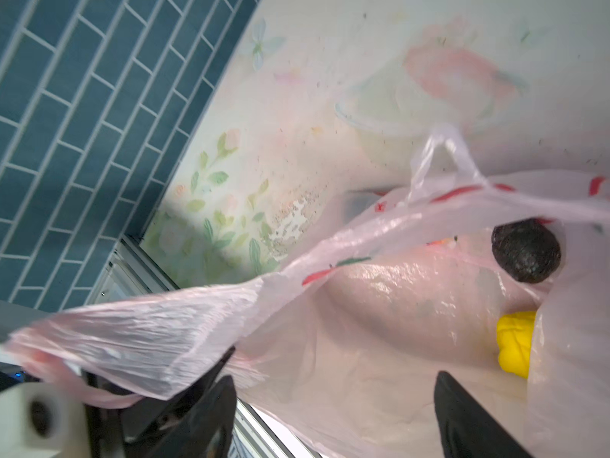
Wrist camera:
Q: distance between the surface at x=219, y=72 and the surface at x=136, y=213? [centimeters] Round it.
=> 37 centimeters
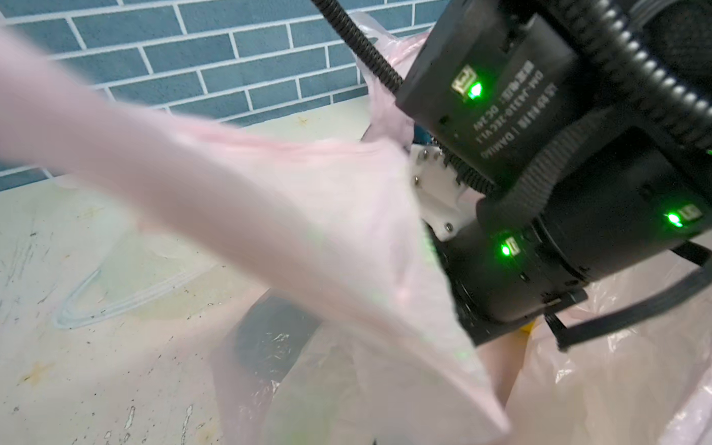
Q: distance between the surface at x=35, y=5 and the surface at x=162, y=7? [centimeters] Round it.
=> 14 centimeters
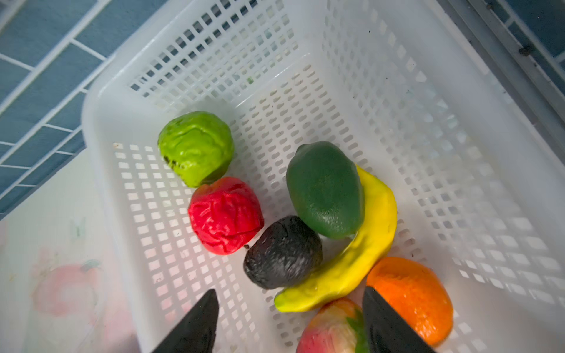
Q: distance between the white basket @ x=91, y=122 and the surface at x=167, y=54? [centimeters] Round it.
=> 9 centimeters
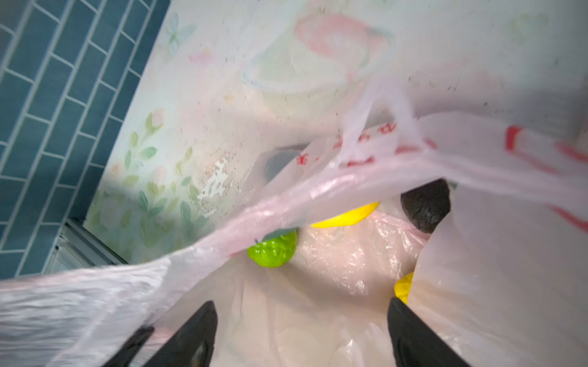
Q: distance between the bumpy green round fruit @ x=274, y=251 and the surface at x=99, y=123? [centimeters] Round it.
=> 58 centimeters
